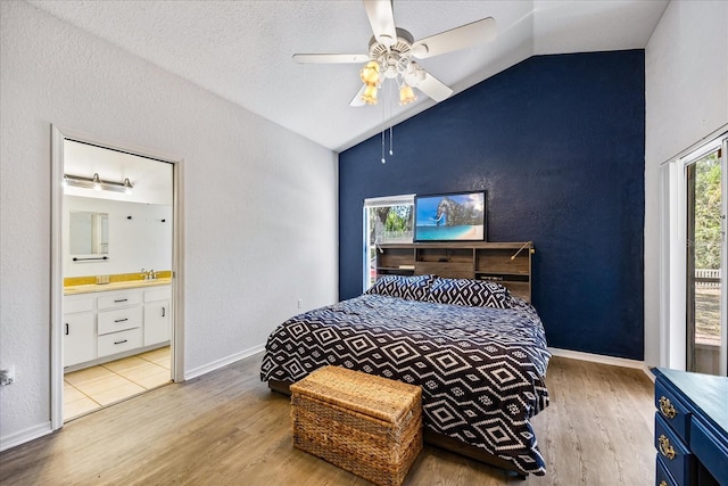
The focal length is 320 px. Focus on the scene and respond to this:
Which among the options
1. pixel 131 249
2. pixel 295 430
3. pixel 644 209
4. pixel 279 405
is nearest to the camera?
pixel 295 430

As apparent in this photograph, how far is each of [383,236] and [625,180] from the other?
2.90 metres

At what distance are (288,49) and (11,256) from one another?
8.07 feet

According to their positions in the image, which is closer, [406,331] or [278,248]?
[406,331]

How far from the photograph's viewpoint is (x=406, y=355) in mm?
2057

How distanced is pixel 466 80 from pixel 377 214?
2.13 metres

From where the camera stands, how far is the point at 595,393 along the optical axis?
2.70 m

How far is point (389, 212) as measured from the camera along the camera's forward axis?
187 inches

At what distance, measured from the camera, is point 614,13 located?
283cm

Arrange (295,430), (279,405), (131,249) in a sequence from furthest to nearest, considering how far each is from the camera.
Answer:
(131,249)
(279,405)
(295,430)

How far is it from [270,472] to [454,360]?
4.01ft

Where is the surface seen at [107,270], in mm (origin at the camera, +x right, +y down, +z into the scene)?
(-3090, 329, 3812)

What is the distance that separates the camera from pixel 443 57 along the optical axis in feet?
10.7

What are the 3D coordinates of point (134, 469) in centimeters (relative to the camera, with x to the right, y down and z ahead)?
(-130, 128, 179)

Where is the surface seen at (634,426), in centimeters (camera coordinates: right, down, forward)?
(189, 128, 221)

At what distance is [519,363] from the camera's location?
181 centimetres

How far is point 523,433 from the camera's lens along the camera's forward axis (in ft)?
5.56

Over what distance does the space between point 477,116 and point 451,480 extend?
383 centimetres

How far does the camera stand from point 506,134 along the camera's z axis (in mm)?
3852

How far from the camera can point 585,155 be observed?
3469mm

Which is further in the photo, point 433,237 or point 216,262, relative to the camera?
point 433,237

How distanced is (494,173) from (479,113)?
2.63 ft
